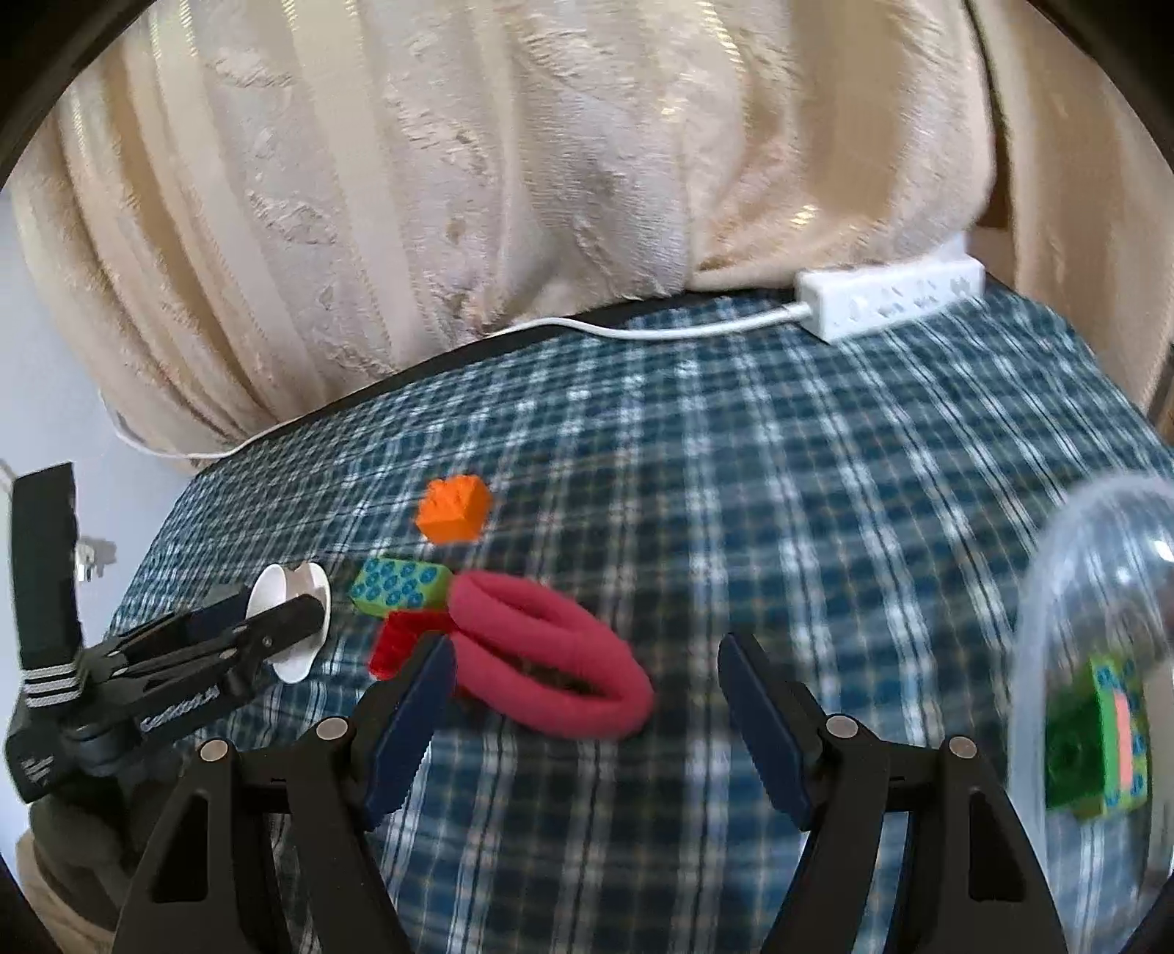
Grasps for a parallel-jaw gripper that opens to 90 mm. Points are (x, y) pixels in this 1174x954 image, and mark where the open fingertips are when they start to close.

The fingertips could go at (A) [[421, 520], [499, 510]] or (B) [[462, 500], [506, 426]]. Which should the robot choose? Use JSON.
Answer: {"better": "A", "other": "finger_hits_object"}

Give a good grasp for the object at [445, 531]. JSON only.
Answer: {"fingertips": [[410, 526], [508, 517]]}

